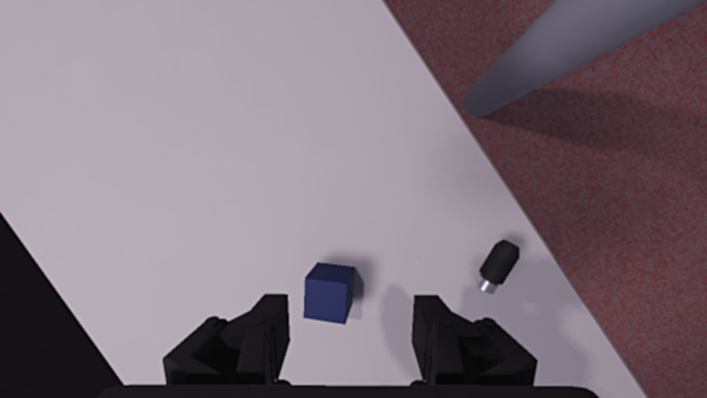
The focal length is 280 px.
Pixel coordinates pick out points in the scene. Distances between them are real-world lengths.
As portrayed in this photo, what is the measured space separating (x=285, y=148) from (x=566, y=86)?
0.874 metres

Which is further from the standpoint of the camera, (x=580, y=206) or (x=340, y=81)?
(x=580, y=206)

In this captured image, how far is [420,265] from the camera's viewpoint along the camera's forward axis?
0.271 metres

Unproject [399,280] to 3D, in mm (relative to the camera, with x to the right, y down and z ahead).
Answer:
(45, 80, 276)

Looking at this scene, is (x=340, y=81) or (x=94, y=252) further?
(x=94, y=252)

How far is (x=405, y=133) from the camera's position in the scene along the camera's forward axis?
0.256m

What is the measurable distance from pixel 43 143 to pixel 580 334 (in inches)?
23.52

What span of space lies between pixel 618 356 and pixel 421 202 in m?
0.221

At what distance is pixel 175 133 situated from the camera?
0.295 metres

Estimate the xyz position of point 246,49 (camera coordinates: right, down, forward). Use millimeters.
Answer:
(-102, -143, 270)

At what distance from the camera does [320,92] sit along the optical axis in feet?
0.864

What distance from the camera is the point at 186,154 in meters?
0.296

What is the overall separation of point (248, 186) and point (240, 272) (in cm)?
9.5

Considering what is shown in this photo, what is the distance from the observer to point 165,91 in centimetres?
29.0

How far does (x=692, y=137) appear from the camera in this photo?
75.3 centimetres

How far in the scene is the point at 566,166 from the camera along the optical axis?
2.670 ft

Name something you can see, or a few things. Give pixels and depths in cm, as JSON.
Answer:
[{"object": "block", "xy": [328, 293], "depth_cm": 24.8}, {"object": "plug", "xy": [497, 266], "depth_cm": 23.8}]

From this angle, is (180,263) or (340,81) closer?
(340,81)
